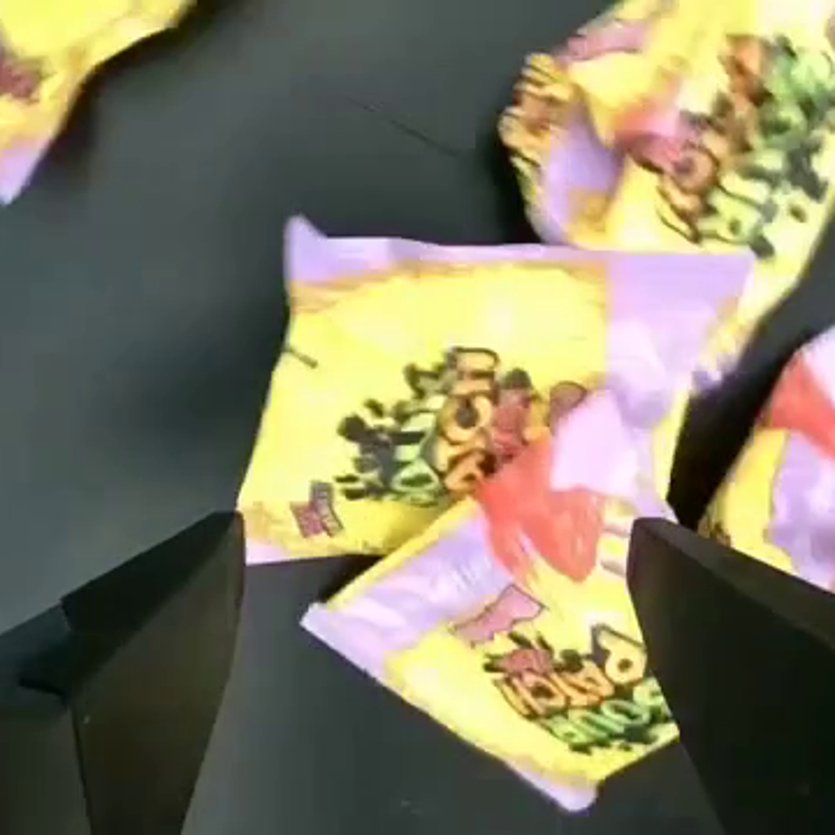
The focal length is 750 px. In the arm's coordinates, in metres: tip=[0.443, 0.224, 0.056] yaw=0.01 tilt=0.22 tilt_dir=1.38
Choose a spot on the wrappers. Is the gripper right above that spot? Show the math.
Wrappers: pixel (469, 441)
Where the gripper would land: (421, 509)
Gap right in the picture ≈ 0.008 m
Gap up in the picture ≈ 0.013 m
Picture right, in the arm's axes = (cos(yaw), sin(yaw)) = (cos(0.01), sin(0.01)) = (1.000, 0.010)
Picture up, in the arm's axes = (-sin(yaw), cos(yaw)) = (-0.010, 1.000)
Move = gap right × picture right + gap up × picture up = 0.008 × (1.000, 0.010) + 0.013 × (-0.010, 1.000) = (0.008, 0.013) m
New position = tip + move = (0.443, 0.224) + (0.008, 0.013) = (0.451, 0.237) m
Length of the move = √(0.008² + 0.013²) = 0.015 m
Lined up (within 0.02 m)? 0.015 < 0.02, so yes
